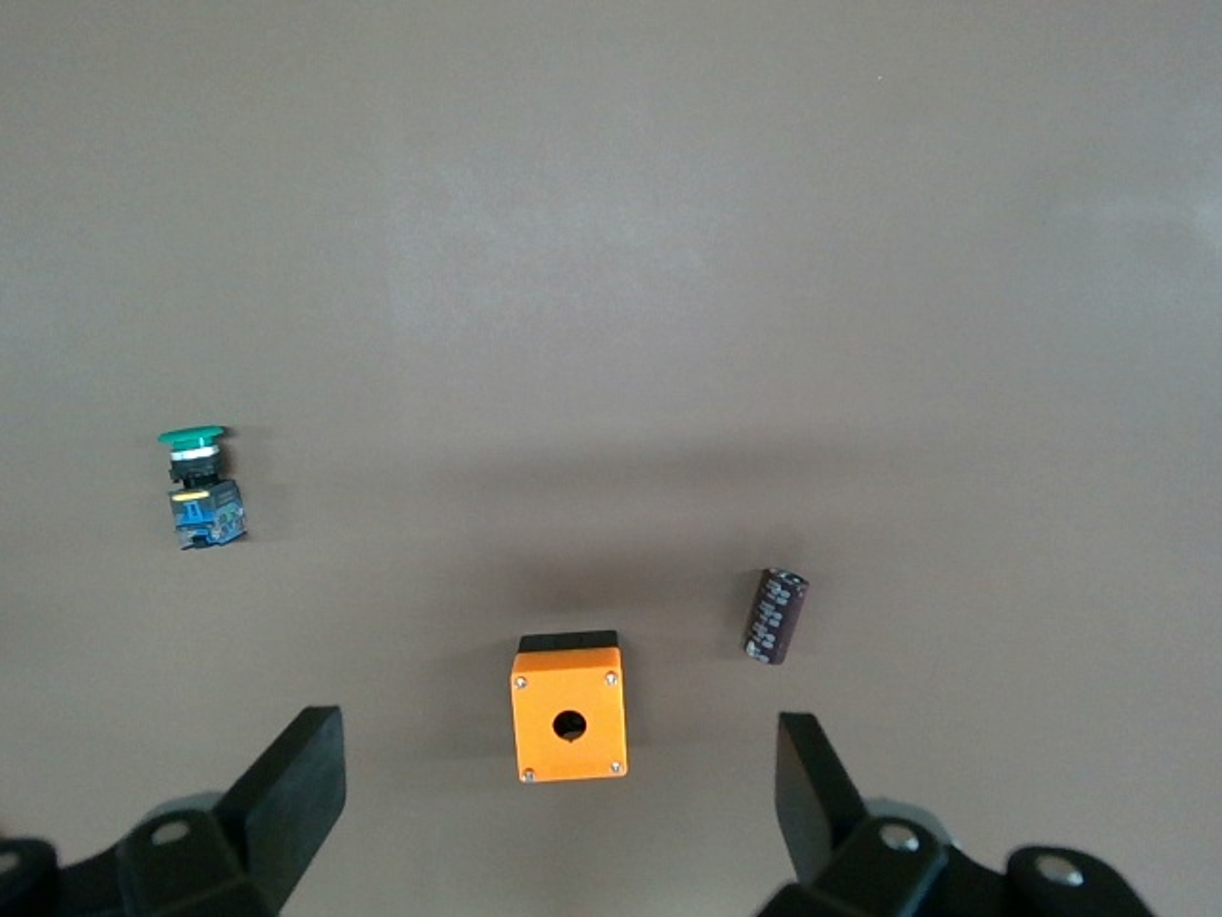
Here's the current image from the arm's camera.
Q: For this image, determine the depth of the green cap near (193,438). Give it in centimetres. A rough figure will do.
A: About 48 centimetres.
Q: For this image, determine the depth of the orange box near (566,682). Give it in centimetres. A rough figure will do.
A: About 48 centimetres.
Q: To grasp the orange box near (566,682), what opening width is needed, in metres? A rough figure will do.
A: About 0.07 metres.
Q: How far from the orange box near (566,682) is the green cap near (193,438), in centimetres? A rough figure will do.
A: About 29 centimetres.
